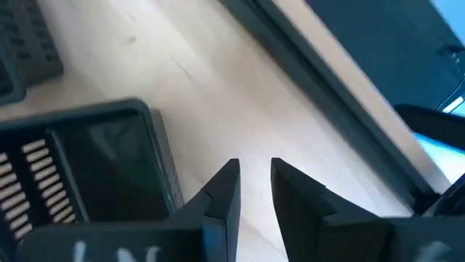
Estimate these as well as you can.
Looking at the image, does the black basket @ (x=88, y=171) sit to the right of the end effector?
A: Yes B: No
B
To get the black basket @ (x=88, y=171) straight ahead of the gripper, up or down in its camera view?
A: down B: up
A
